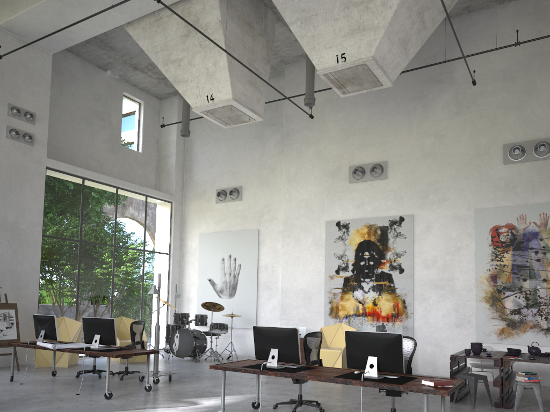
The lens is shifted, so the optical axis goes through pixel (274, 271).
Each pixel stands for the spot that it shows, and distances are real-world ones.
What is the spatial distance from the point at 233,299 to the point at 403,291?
5444mm

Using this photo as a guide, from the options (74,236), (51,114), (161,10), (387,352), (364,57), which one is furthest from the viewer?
(74,236)

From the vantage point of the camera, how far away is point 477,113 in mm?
10913

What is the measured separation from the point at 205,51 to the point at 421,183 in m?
5.82

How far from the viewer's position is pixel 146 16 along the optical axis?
34.2ft

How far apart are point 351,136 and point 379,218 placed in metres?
2.40

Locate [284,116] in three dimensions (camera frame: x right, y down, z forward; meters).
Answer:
(0.27, -4.50, 13.70)

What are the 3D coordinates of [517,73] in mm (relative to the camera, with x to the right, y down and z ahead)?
(5415, -4434, 10535)

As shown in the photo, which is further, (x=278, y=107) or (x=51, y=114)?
(x=278, y=107)

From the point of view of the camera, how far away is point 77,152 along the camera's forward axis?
531 inches

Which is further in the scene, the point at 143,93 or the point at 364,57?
the point at 143,93

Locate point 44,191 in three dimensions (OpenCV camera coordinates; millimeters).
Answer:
(-5747, -1990, 11754)

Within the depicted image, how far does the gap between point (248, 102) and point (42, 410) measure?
726cm

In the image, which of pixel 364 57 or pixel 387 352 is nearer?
pixel 387 352

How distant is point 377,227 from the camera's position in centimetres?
1195

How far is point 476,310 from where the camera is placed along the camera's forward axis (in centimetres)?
1060

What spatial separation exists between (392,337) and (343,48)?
5683mm

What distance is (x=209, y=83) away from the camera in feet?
32.8

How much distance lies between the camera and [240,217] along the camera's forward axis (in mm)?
14787

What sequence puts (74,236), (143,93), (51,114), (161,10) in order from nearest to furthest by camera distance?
(161,10), (51,114), (143,93), (74,236)

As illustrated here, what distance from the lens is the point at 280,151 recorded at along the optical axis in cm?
1420

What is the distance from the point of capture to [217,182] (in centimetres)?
1538

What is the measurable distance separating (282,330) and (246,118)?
20.4ft
